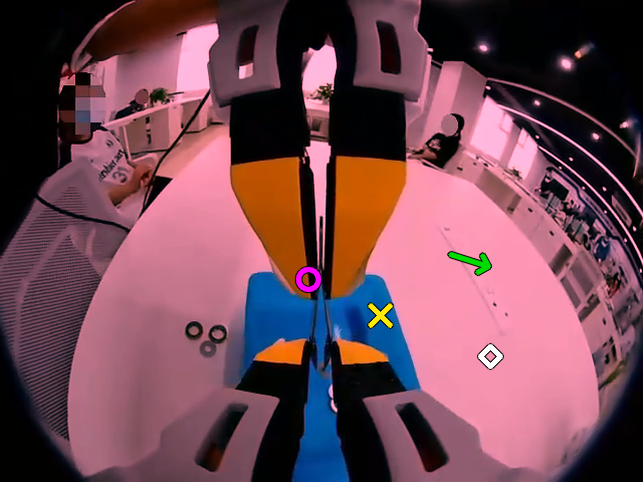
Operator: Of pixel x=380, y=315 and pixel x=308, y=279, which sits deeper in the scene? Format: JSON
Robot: {"estimate": "pixel x=380, y=315"}
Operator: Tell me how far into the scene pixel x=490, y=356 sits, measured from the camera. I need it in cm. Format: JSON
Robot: {"estimate_cm": 19.0}
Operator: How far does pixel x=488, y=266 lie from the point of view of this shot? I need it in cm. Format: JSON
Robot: {"estimate_cm": 34.2}
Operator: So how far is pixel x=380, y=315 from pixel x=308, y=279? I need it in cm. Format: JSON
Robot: {"estimate_cm": 13.5}
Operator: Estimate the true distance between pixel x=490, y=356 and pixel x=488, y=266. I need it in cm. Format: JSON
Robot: {"estimate_cm": 21.9}
